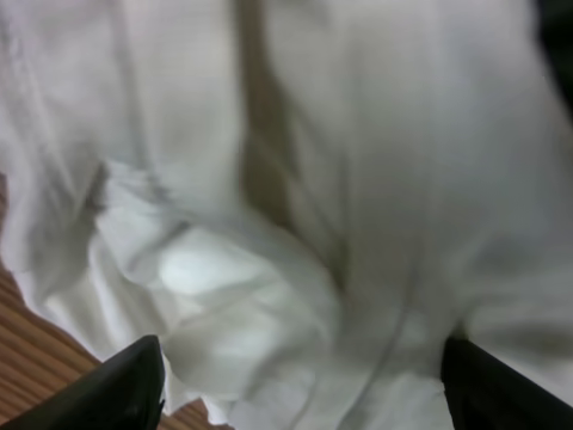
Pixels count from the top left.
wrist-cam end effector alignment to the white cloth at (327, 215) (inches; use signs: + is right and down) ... 0.2, -1.1
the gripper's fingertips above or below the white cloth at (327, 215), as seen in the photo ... below
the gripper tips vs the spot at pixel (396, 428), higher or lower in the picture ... higher
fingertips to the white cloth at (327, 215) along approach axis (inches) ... 0.9
